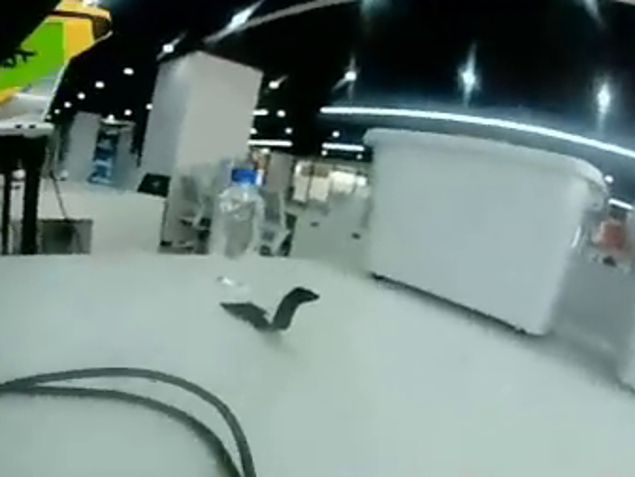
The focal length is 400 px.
3D distance between the point at (185, 193) and the point at (515, 95) - 12.7 ft
3D distance between the point at (78, 206) and the point at (547, 391) - 6.4 ft
3D distance between the point at (181, 430) and the point at (83, 202) - 6.2 ft
the point at (547, 391) depth value - 1.1 ft
the point at (185, 193) observed depth - 14.2 ft
range to the point at (515, 95) - 12.7 ft
